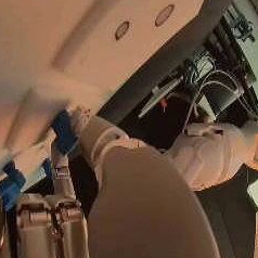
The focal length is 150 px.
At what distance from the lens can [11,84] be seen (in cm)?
6.0

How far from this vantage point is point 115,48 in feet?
0.377

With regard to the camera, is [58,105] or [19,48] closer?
[19,48]

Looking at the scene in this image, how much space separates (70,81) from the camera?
0.352 feet

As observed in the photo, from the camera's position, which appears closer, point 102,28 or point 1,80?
point 1,80

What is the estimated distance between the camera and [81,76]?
0.109 metres

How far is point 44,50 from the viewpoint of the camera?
0.067 m

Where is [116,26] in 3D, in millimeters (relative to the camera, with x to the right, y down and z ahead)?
(-6, -55, 92)

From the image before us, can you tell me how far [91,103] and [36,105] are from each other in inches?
3.66

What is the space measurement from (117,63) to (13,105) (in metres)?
0.099

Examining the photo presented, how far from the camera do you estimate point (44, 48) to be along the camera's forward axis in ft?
0.218

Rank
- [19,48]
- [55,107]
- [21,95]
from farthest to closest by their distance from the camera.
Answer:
[55,107] > [21,95] > [19,48]

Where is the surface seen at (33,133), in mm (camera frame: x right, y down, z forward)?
(-77, 0, 103)

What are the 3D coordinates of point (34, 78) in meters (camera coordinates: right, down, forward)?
(-0.053, -0.027, 0.074)

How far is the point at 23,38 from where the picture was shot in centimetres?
5.1

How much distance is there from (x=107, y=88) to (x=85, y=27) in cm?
10.3

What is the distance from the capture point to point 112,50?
114 mm

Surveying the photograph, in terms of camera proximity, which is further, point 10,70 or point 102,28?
point 102,28

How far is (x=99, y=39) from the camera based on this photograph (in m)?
0.089

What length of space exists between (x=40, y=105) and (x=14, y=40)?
0.046m

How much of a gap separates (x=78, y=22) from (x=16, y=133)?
0.239 feet

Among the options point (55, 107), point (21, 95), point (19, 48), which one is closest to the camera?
point (19, 48)

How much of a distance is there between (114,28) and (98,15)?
18 mm
